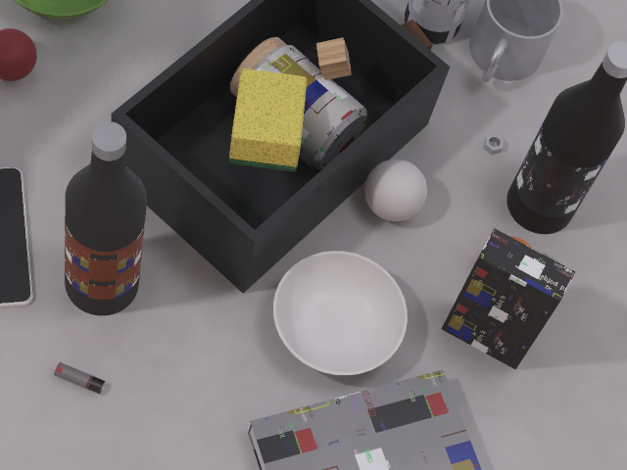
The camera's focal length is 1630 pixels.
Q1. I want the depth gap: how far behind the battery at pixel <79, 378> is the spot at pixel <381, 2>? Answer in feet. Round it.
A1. 1 foot

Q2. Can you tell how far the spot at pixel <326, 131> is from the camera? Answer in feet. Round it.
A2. 6 feet

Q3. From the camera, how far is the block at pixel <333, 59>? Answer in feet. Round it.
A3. 6 feet

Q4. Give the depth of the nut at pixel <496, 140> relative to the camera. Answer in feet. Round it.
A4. 6 feet

